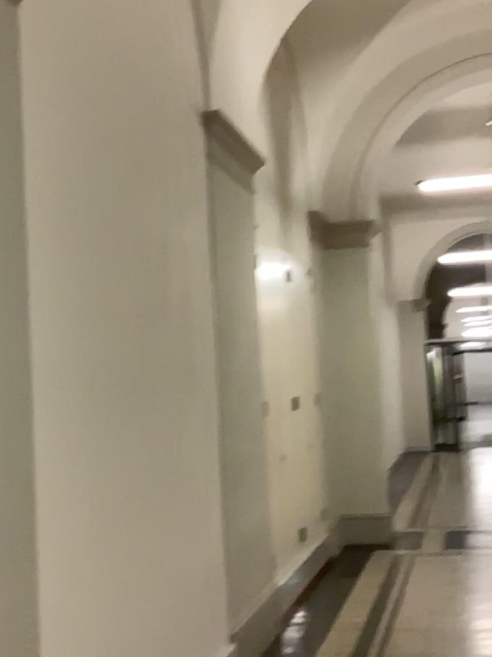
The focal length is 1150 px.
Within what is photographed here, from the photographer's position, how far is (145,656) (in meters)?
4.40

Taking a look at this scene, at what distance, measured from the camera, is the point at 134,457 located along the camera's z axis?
14.5 feet

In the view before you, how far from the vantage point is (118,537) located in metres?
4.24

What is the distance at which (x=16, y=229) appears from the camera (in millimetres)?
3538

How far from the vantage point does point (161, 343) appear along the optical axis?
4509 mm

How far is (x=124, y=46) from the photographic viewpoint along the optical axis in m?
4.63

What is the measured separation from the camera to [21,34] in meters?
3.58

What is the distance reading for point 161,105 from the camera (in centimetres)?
463
